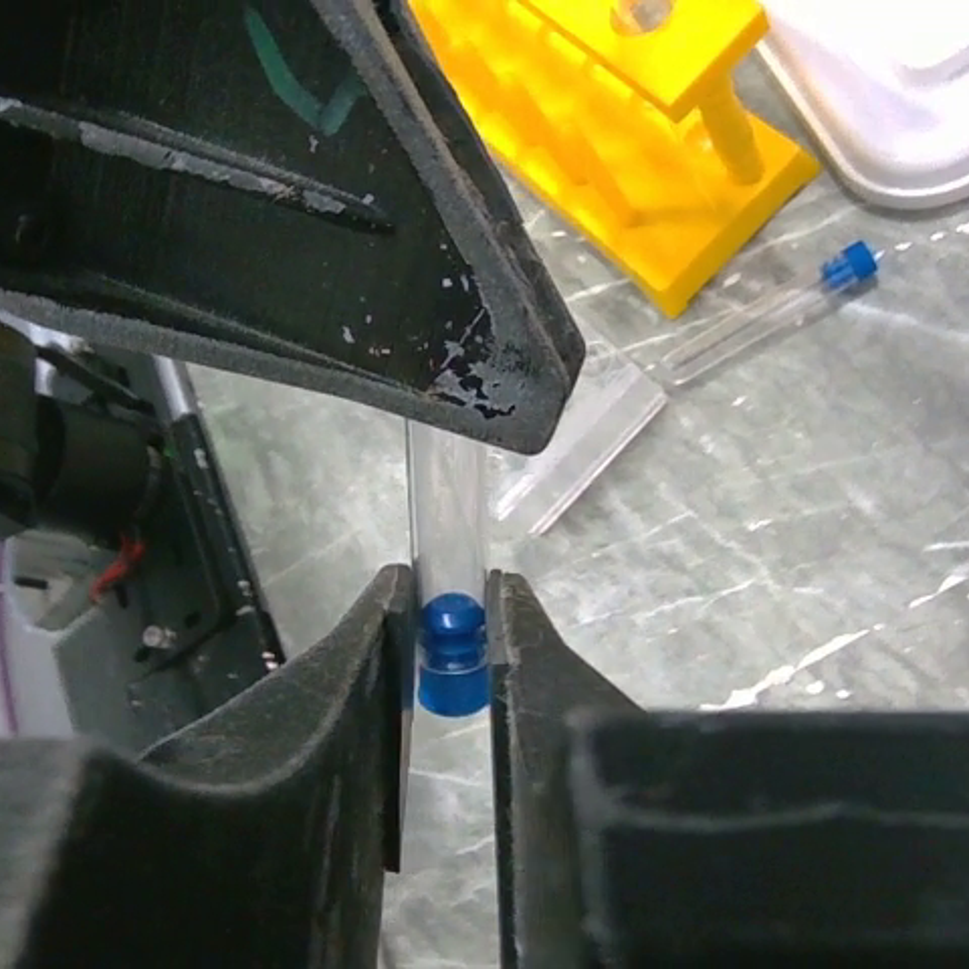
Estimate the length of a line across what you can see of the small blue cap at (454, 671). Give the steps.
Real span ~ 1.9 cm
Edge pixels: (454, 594), (454, 715)
Apparent span = 715 - 594 = 121 px
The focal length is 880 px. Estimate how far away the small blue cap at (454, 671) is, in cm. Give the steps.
Distance = focal length * real span / apparent span = 880 * 1.9 / 121 = 13.8 cm
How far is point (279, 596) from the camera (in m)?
0.405
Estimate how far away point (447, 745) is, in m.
0.350
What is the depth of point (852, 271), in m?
0.309
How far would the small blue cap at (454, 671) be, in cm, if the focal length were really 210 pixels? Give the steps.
Distance = focal length * real span / apparent span = 210 * 1.9 / 121 = 3.3 cm
